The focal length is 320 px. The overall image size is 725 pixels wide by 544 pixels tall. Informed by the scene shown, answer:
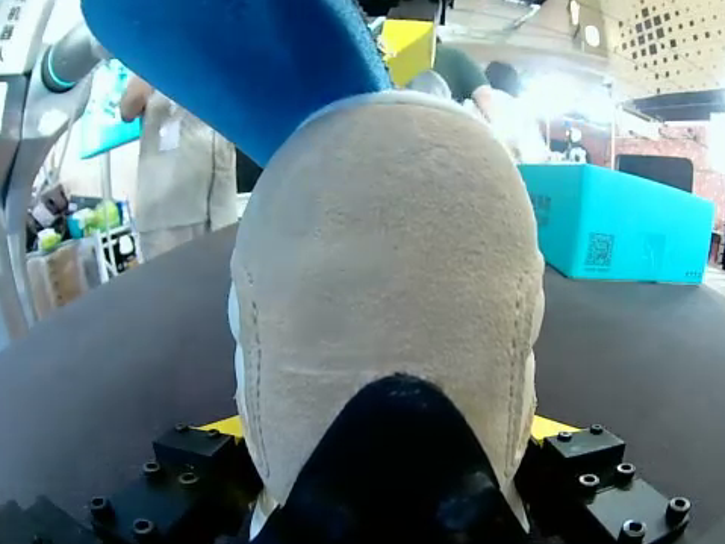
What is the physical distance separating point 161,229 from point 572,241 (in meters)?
0.993

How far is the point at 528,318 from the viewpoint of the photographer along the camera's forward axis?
0.209 ft

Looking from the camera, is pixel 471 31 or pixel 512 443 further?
pixel 471 31

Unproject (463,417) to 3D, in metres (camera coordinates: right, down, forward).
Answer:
(0.020, 0.029, 0.058)

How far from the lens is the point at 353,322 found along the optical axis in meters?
0.060

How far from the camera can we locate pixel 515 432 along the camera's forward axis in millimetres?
63

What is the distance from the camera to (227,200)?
3.177ft

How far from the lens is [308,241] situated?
63mm

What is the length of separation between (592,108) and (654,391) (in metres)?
6.323

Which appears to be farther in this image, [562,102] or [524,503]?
[562,102]

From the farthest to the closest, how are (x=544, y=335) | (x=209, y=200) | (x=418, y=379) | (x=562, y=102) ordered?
1. (x=562, y=102)
2. (x=209, y=200)
3. (x=544, y=335)
4. (x=418, y=379)

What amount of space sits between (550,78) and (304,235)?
20.889ft

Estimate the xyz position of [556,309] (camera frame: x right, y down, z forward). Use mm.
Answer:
(173, 32, 246)

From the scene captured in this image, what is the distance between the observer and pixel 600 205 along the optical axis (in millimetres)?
291

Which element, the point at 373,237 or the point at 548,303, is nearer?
the point at 373,237

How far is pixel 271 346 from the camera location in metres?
0.064

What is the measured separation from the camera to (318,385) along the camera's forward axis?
6.0cm

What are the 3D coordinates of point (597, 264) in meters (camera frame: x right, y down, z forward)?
(0.284, -0.015, 0.313)

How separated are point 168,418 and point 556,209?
454 millimetres

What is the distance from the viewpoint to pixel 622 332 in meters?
0.196

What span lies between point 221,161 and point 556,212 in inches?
37.12

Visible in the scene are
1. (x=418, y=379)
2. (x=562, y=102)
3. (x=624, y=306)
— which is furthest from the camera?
(x=562, y=102)

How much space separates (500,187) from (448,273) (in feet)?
0.075
